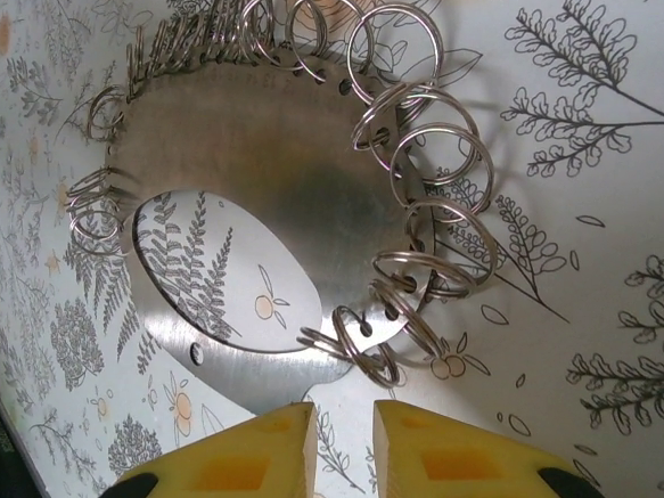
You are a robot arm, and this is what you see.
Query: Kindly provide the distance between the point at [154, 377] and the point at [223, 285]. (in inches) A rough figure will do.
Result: About 3 in.
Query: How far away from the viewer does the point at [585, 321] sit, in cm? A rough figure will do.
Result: It's 8 cm away.
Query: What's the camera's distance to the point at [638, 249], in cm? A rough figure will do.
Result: It's 8 cm away.
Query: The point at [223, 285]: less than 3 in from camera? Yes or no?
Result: no
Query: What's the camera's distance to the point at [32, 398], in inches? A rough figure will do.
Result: 12 in, roughly.
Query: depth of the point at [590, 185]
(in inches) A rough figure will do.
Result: It's roughly 3 in from the lens.
